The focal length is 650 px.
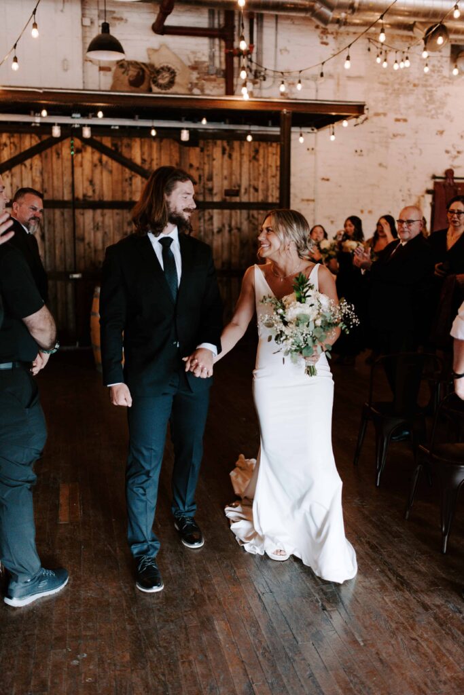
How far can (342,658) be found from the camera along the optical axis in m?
2.46

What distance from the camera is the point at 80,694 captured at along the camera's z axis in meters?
2.25

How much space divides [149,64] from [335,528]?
25.5ft

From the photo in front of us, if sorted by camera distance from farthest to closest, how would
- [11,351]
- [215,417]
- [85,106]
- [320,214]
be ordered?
[320,214] > [85,106] > [215,417] > [11,351]

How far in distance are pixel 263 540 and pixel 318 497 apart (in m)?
0.42

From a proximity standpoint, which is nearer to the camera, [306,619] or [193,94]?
[306,619]

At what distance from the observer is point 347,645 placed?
2.54m

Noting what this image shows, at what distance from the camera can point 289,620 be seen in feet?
8.91

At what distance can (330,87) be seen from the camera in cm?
989

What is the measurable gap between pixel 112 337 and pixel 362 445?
8.87 ft

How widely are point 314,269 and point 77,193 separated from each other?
6.63 metres

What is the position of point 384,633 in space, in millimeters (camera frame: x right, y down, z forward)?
(613, 1148, 2621)

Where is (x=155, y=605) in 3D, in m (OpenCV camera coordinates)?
(-0.33, 1.12, 2.83)

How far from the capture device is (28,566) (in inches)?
110

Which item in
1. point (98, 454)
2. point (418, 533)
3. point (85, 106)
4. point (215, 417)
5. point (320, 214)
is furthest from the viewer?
point (320, 214)

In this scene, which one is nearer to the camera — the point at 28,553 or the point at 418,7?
the point at 28,553

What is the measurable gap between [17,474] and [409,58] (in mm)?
9590

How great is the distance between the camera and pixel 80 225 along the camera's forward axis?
30.1ft

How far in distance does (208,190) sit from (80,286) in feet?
7.61

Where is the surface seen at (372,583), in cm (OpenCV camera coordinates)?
(65, 109, 302)

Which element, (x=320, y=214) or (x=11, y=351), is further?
(x=320, y=214)

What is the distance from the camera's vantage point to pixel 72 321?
9328 millimetres

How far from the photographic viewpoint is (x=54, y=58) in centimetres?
883
